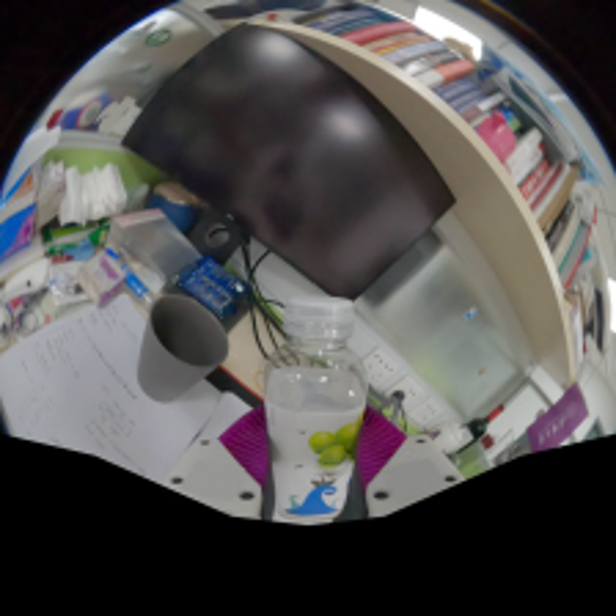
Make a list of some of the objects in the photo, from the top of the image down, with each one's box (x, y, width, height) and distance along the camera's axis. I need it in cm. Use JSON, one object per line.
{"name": "black monitor", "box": [124, 25, 330, 275], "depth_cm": 28.6}
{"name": "gray cup", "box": [138, 294, 90, 108], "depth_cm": 25.2}

